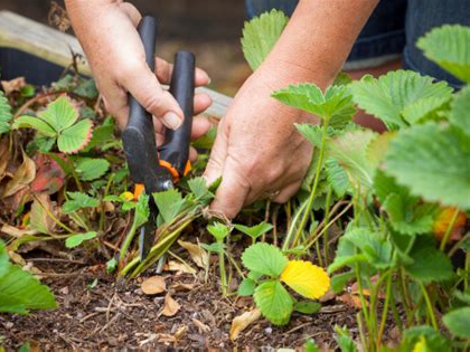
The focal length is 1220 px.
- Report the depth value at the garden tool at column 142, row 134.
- 40 in or so.
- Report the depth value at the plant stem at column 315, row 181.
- 39 in or so.
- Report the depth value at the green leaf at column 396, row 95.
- 35 in or so.
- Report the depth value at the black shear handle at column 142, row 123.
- 41 in or so.
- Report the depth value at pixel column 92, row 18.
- 44 in or so.
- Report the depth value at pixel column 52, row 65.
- 55 in or so.
